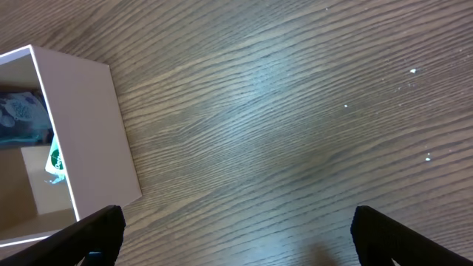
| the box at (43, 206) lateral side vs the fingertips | left |
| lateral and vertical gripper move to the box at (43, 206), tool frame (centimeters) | 29 to the left, 18 down |
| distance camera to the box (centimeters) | 36 |
